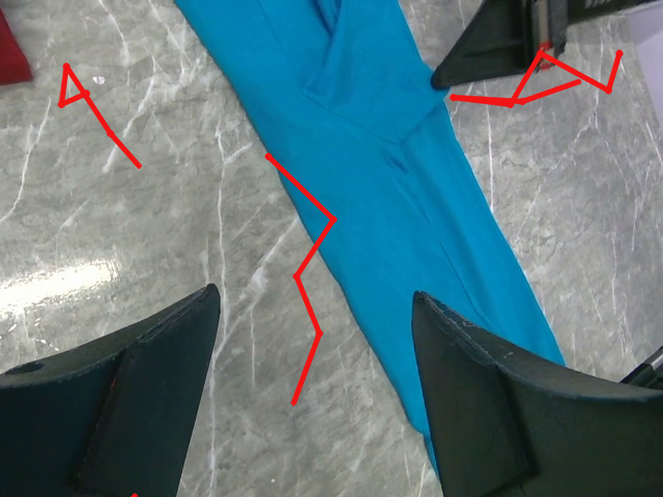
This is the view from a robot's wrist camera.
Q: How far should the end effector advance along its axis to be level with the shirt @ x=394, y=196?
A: 20.0cm
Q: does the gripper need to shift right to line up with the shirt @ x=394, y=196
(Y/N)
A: Y
